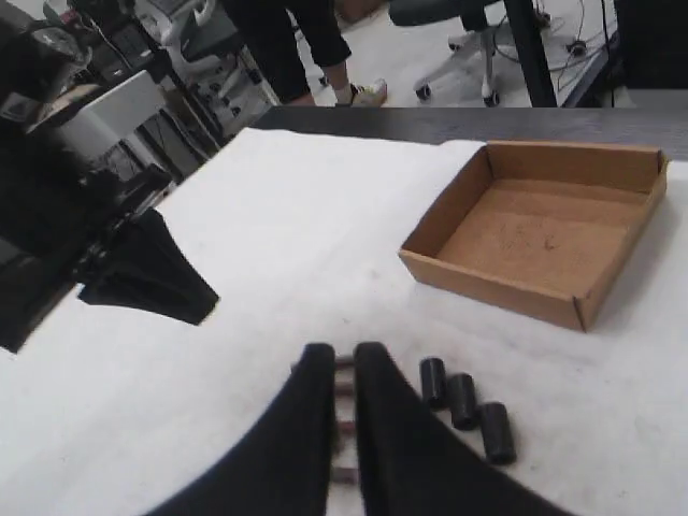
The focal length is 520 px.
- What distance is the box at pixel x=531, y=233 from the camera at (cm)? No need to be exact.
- Somewhere near 45 cm.
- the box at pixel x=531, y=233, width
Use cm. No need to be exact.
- Approximately 16 cm.
